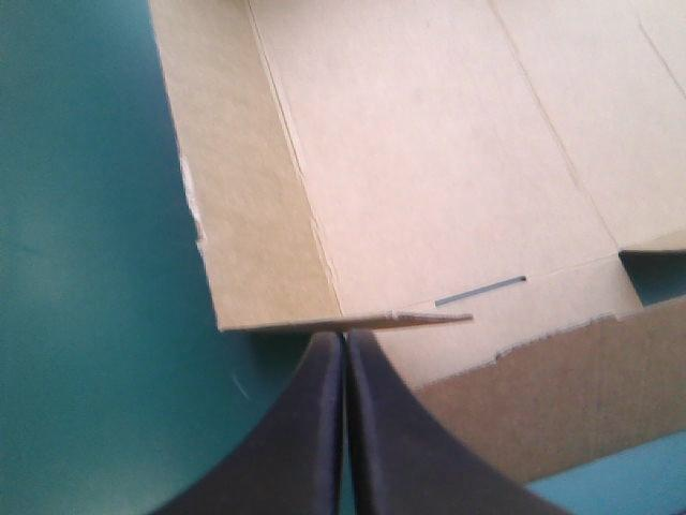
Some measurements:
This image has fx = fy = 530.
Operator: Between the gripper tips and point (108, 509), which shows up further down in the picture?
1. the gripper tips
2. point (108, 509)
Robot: 2. point (108, 509)
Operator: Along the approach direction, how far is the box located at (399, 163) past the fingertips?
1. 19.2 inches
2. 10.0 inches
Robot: 2. 10.0 inches
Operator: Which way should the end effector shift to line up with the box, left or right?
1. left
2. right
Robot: 2. right
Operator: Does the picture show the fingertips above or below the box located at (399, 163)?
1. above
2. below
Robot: 2. below
